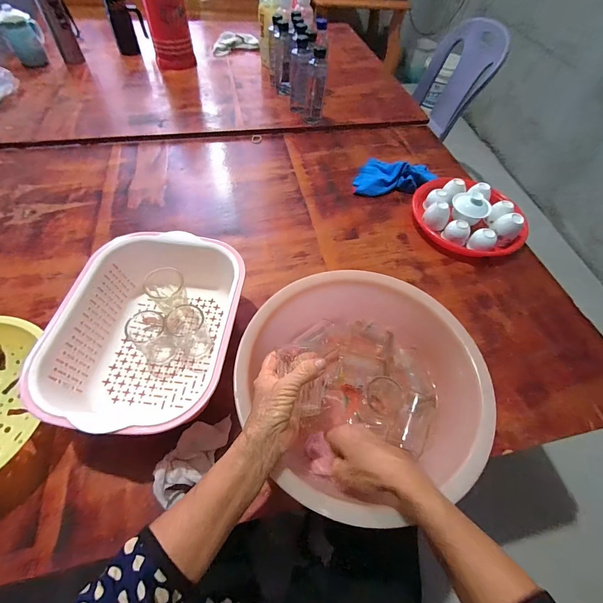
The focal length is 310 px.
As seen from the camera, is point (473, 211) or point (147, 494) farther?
point (473, 211)

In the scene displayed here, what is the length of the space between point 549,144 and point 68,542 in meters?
2.014

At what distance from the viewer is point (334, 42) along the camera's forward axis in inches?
45.58

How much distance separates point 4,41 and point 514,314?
167.9 centimetres

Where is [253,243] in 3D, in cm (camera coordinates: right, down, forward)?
(-10.3, -12.5, 67.9)

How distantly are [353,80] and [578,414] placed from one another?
3.610 ft

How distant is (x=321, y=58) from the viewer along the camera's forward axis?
0.811 m

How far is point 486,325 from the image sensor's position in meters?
0.565

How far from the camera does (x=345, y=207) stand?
28.97 inches

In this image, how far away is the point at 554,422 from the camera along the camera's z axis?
1.580 feet

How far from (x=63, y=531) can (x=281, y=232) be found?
593 mm

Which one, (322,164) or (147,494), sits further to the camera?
(322,164)

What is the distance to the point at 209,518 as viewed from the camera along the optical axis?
0.927 ft

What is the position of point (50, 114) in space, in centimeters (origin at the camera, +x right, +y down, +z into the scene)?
(-69.0, -51.5, 86.7)

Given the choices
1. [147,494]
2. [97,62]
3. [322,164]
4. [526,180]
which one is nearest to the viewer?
[147,494]

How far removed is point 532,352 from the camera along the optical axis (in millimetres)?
537

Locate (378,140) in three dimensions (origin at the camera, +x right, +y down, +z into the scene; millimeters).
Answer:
(220, -461, 904)

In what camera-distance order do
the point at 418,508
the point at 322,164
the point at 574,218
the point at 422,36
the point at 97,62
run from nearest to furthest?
the point at 418,508, the point at 322,164, the point at 97,62, the point at 574,218, the point at 422,36

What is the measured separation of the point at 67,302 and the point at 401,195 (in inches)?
28.07

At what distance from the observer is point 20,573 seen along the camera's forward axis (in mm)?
352

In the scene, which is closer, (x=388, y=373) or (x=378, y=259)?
(x=388, y=373)

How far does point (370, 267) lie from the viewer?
640 millimetres

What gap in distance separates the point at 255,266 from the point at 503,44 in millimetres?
1168
